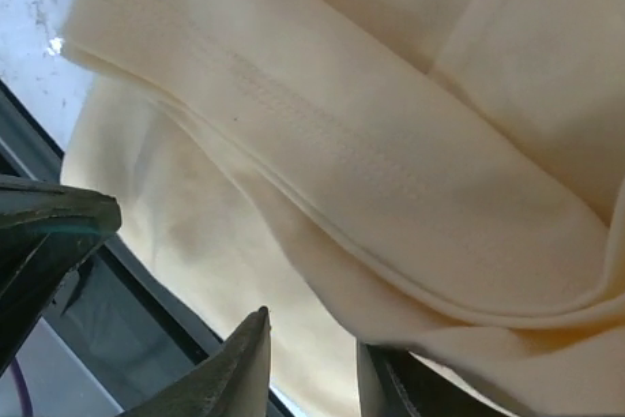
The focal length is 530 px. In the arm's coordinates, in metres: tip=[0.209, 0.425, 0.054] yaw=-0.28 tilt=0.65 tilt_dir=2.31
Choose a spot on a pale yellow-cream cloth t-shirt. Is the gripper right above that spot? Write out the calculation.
Pale yellow-cream cloth t-shirt: at (462, 143)
Spot straight below the gripper: (379, 257)
Offset right in the image ~ 0.029 m
Offset up in the image ~ 0.051 m
Image right, in the arm's axes = (cos(yaw), sin(yaw)) = (cos(-0.28), sin(-0.28)) = (0.961, -0.276)
Image up, in the arm's axes = (-sin(yaw), cos(yaw)) = (0.276, 0.961)
Move = offset right * image right + offset up * image up = 0.029 * (0.961, -0.276) + 0.051 * (0.276, 0.961) = (0.042, 0.041) m
Goal = tip + move = (0.209, 0.425) + (0.042, 0.041) = (0.251, 0.466) m
Length of the move = sqrt(0.042**2 + 0.041**2) = 0.059 m
Lined up (within 0.02 m)? 0.059 >= 0.02, so no
